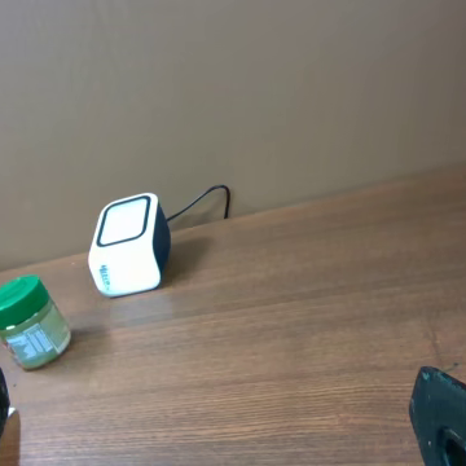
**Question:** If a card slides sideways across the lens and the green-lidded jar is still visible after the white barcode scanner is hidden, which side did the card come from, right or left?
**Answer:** right

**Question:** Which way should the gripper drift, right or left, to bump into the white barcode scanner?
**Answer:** left

